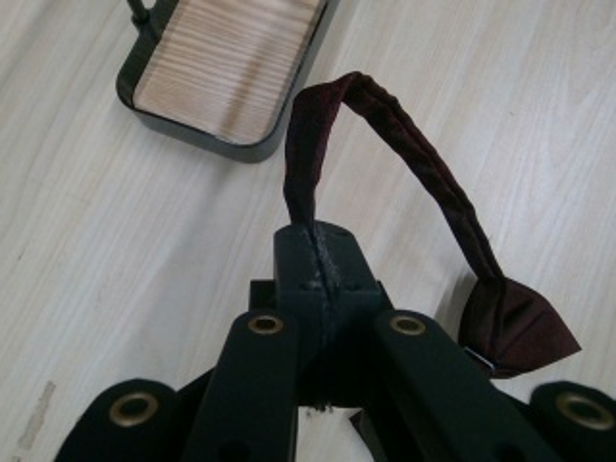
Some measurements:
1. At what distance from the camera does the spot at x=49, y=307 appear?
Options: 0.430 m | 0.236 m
0.236 m
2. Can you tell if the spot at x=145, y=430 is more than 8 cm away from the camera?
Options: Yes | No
No
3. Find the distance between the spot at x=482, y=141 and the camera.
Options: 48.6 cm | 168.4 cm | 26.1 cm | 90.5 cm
26.1 cm
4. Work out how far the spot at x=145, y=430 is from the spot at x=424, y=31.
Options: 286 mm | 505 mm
286 mm
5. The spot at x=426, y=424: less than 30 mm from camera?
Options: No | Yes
No
